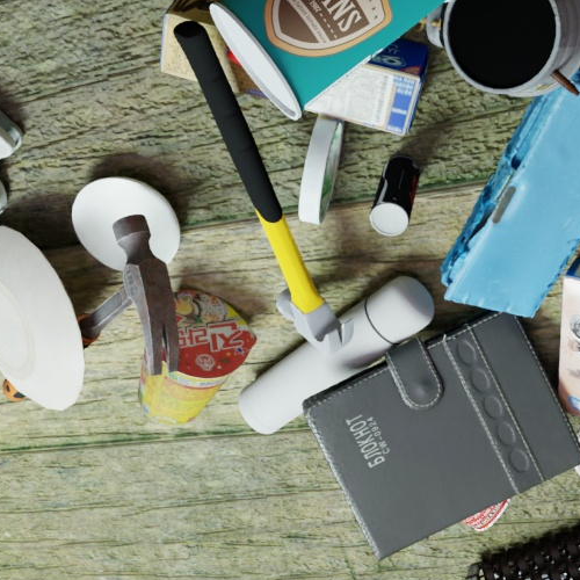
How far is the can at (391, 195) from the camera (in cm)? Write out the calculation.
Edge pixels: (403, 154), (385, 236)
Actual size parallel to the image plane ≈ 6.8 cm
Size in pixels = sqrt((403 - 385)^2 + (236 - 154)^2) = 84 px
Focal length ≈ 1060 px
Distance from the camera = focal length * actual size / size in pixels = 1060 * 6.8 / 84 = 85.8 cm
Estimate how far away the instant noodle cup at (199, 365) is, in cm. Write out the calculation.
Edge pixels: (219, 297), (166, 424)
Actual size parallel to the image plane ≈ 13.2 cm
Size in pixels = sqrt((219 - 166)^2 + (424 - 297)^2) = 138 px
Distance from the camera = focal length * actual size / size in pixels = 1060 * 13.2 / 138 = 101.4 cm
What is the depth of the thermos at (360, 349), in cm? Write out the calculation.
Edge pixels: (243, 420), (427, 290)
Actual size parallel to the image plane ≈ 20.9 cm
Size in pixels = sqrt((427 - 243)^2 + (420 - 290)^2) = 225 px
Distance from the camera = focal length * actual size / size in pixels = 1060 * 20.9 / 225 = 98.5 cm
